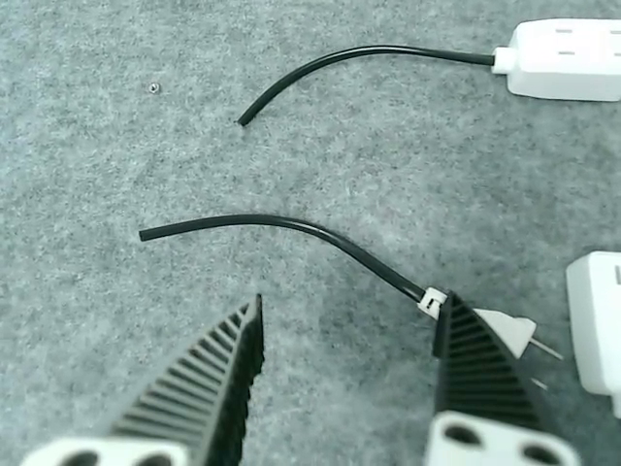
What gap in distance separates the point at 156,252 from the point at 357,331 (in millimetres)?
82

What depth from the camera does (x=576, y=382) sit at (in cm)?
15.1

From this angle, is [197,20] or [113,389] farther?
[197,20]

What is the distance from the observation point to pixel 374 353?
0.15 m

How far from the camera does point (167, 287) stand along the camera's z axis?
0.17m

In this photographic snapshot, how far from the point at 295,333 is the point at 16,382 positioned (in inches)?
4.07

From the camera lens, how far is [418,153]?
172 millimetres

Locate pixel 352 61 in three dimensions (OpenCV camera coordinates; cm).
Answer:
(2.2, -7.0, 18.6)

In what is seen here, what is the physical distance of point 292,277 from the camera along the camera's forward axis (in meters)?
0.16

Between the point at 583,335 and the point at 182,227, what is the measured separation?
0.14 metres

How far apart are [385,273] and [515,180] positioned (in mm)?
62

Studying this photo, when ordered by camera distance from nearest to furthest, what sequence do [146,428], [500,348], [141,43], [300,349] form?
[146,428]
[500,348]
[300,349]
[141,43]

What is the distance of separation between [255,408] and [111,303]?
67 mm

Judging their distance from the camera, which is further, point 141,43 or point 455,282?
point 141,43

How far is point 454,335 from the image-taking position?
0.11m

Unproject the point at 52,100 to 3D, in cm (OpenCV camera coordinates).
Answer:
(-10.9, -5.6, 19.4)

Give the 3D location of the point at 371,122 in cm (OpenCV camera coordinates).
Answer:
(2.8, -4.3, 17.7)

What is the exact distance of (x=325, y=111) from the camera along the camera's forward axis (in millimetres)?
181

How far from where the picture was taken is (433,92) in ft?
0.58

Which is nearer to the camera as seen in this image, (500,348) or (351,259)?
(500,348)

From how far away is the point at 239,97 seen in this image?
18.6 cm

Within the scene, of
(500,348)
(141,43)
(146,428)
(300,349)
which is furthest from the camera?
(141,43)

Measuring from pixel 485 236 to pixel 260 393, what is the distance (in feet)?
0.33
